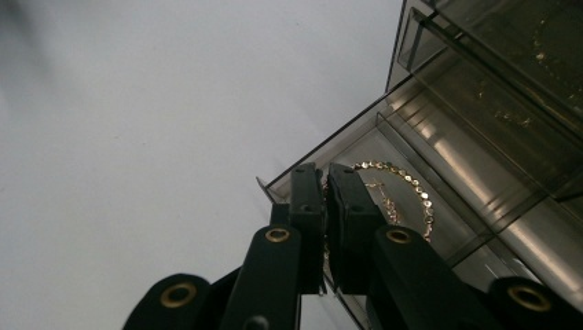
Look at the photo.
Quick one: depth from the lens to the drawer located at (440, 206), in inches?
The drawer located at (440, 206) sits about 5.7 in away.

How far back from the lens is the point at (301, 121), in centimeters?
17.2 cm from the camera.

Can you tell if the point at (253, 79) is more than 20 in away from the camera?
No.

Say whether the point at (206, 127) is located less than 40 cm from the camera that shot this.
Yes.

